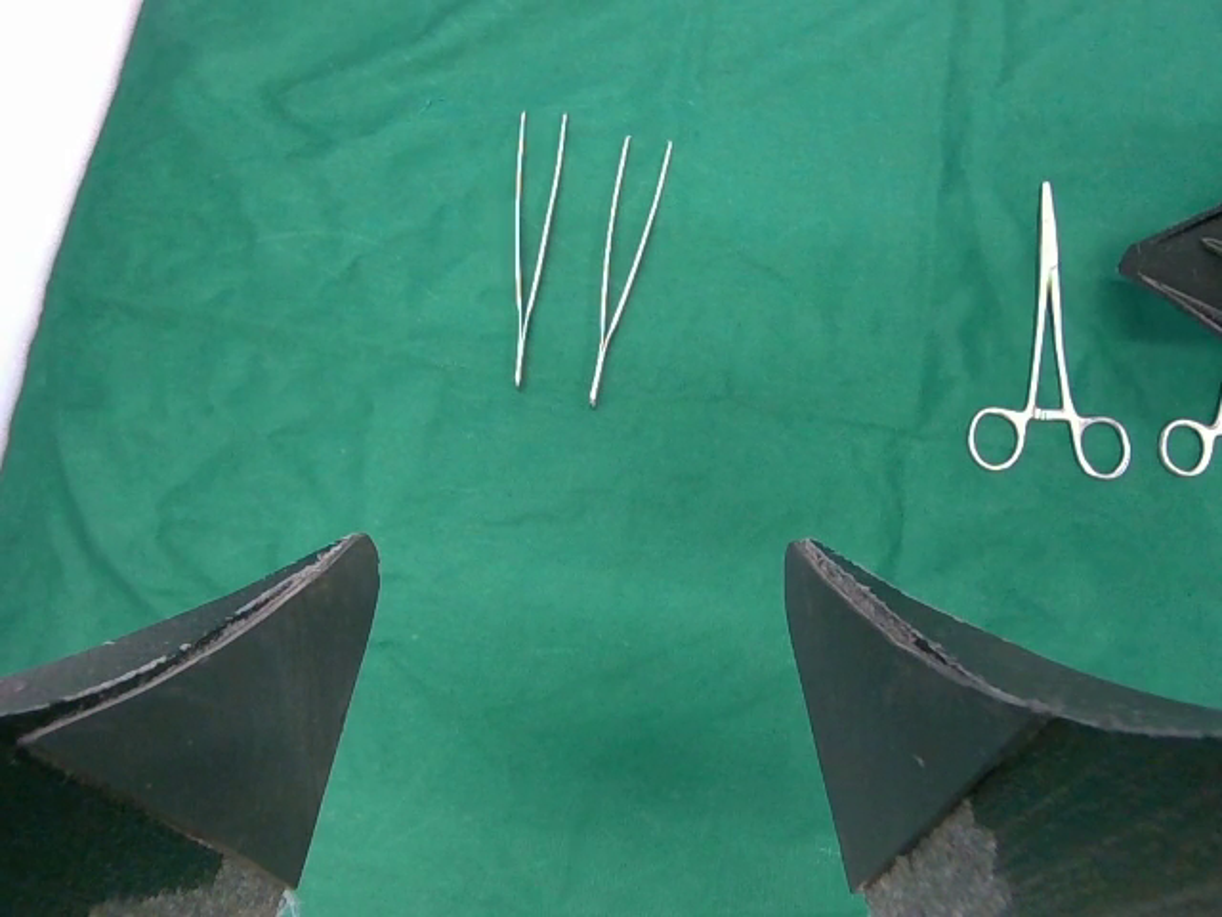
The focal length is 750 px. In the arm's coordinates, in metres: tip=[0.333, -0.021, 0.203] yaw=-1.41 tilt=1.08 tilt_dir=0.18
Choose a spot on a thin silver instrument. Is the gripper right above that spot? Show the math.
Thin silver instrument: pixel (1051, 262)
Going straight down, the gripper lands at: (614, 586)
Error right in the picture ≈ 0.202 m
Error up in the picture ≈ 0.150 m
Picture right, in the arm's axes = (cos(yaw), sin(yaw)) = (cos(-1.41), sin(-1.41)) = (0.160, -0.987)
Picture up, in the arm's axes = (-sin(yaw), cos(yaw)) = (0.987, 0.160)
Move = error right × picture right + error up × picture up = 0.202 × (0.160, -0.987) + 0.150 × (0.987, 0.160) = (0.180, -0.175) m
New position = tip + move = (0.333, -0.021) + (0.180, -0.175) = (0.513, -0.196) m
Length of the move = √(0.180² + (-0.175)²) = 0.251 m
Lined up (within 0.02 m)? 0.251 ≥ 0.02, so no
